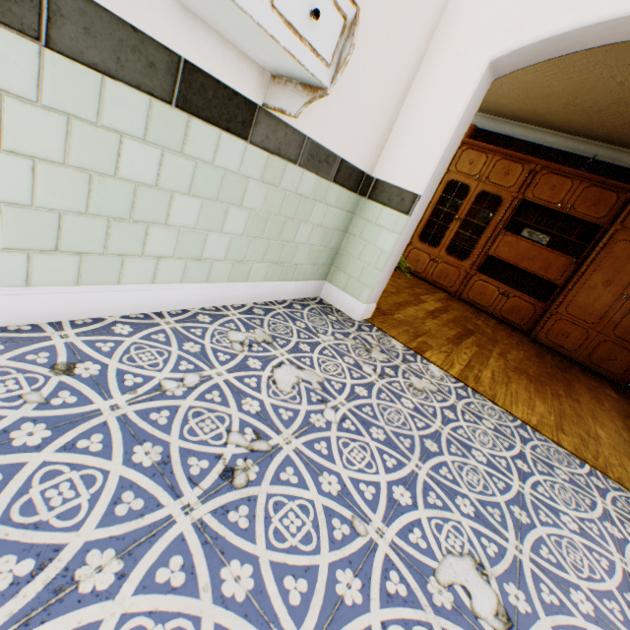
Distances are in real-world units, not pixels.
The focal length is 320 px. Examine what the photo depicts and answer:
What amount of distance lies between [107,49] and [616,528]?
2.98 m

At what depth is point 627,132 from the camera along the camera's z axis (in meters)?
4.51

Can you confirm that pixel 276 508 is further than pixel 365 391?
No

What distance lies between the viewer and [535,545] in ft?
4.18

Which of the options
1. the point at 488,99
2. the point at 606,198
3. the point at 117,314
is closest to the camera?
the point at 117,314

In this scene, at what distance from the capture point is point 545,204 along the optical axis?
5172mm

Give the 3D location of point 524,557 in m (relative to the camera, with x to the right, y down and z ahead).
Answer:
(0.80, 0.92, 1.20)

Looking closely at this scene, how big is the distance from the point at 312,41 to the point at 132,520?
63.8 inches

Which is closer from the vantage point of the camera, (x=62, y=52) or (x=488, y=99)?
(x=62, y=52)

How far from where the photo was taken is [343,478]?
1188 millimetres

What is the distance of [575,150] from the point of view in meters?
5.37

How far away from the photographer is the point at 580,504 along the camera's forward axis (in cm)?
166

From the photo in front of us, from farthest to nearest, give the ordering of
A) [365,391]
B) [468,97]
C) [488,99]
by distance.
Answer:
[488,99] > [468,97] > [365,391]

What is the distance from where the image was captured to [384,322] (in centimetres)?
306

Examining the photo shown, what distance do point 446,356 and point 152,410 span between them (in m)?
2.51

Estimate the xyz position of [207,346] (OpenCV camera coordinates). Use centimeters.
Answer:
(-54, 16, 158)

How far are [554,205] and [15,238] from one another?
6.54 meters

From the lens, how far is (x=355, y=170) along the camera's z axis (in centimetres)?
238

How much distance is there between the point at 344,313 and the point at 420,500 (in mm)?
1759

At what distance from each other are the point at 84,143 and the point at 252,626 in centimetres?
151

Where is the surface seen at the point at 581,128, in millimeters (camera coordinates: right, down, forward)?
(4184, -2931, 4949)

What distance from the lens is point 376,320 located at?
3021 mm

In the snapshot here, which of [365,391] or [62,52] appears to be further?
[365,391]
